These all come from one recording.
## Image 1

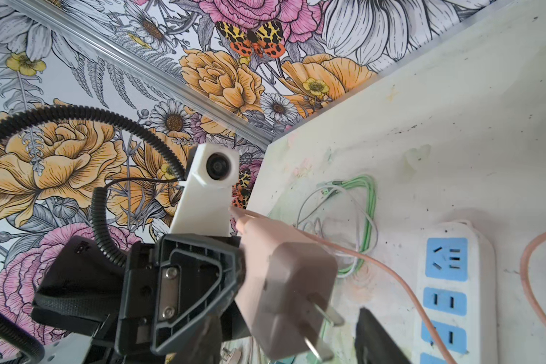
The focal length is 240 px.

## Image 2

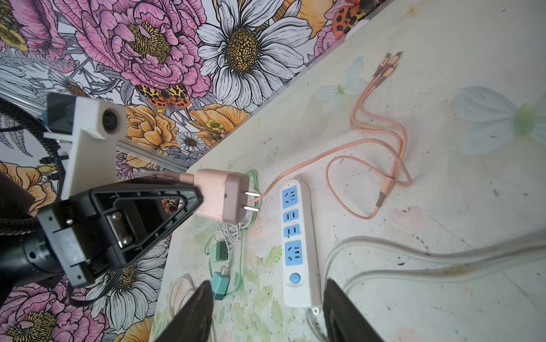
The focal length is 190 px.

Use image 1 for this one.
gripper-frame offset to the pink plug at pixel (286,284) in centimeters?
Right: 0.0 cm, up: 1.6 cm, forward: 0.3 cm.
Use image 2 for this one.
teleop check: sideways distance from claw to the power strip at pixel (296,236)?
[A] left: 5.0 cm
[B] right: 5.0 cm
B
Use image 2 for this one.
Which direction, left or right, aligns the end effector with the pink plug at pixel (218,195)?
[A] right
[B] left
B
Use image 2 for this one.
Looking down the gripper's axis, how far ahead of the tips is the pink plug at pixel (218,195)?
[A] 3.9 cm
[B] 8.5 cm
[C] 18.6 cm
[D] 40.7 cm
B
